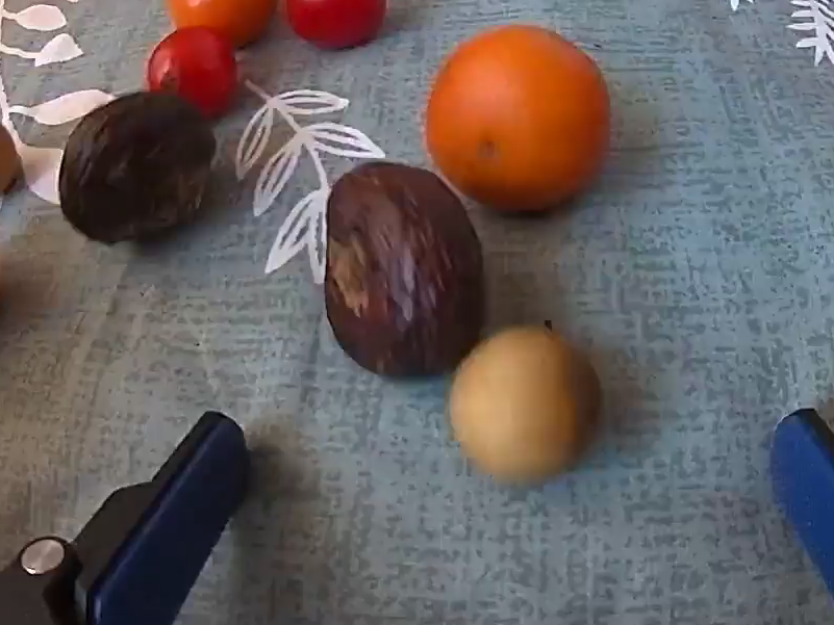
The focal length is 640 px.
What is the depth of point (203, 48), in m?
0.150
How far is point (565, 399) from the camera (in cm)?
9.8
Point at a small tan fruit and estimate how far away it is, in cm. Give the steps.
Pixel: (524, 406)
Opposite edges: (476, 465), (572, 347)
Size in the image = √((572 − 476)² + (465 − 347)²) = 152 px
True size ≈ 2.5 cm
Depth = focal length × true size / size in the image = 640 × 2.5 / 152 = 10.5 cm
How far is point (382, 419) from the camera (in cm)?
11.6
